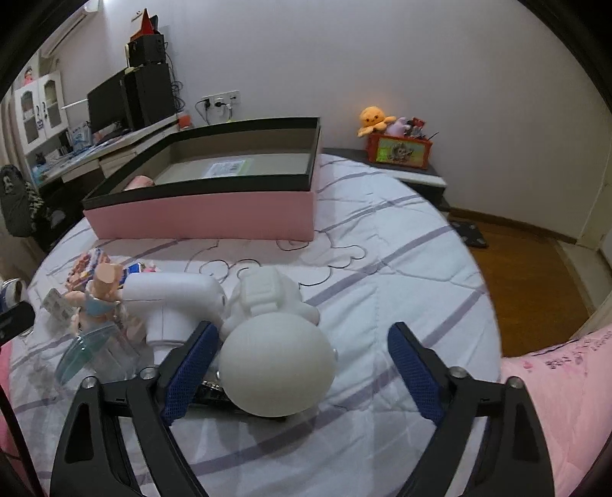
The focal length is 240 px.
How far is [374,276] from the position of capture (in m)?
0.157

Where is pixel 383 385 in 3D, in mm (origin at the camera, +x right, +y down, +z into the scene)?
(42, 63, 103)

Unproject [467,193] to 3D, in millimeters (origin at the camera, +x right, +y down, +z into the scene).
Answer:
(1125, -462, 1249)

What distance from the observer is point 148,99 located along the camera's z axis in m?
0.799

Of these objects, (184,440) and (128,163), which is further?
(128,163)

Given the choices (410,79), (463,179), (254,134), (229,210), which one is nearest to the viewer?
(229,210)

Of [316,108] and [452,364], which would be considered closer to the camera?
[452,364]

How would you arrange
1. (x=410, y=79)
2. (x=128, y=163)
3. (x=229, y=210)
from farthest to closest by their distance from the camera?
1. (x=410, y=79)
2. (x=128, y=163)
3. (x=229, y=210)

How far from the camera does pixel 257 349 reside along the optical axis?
76 millimetres

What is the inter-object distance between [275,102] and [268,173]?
1090 mm

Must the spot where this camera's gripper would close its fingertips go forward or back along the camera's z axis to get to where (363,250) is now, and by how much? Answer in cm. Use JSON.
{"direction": "forward", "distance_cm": 4.6}

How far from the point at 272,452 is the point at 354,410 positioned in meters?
0.044

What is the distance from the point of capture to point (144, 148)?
2.778 feet

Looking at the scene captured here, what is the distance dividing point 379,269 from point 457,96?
1.405 m

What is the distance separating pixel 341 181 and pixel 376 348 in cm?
19.9

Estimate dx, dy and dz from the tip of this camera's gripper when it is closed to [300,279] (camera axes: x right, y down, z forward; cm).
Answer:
(-0.2, -2.5, 2.9)

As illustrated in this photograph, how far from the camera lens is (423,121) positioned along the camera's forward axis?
1005mm

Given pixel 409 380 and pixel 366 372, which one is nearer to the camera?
pixel 409 380

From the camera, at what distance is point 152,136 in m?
0.883

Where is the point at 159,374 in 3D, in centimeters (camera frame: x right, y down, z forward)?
(-5.1, 4.0, 6.6)

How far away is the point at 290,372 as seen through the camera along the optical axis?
7.3cm

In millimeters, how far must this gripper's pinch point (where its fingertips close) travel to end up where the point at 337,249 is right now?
73

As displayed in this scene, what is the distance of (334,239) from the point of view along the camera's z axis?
0.186 metres

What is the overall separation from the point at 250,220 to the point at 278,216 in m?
0.023

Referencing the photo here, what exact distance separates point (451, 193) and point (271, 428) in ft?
5.400

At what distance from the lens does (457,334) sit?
11.8 centimetres

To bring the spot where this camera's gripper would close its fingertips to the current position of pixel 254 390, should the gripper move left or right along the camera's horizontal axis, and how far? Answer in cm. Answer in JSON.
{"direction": "left", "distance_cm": 1.7}
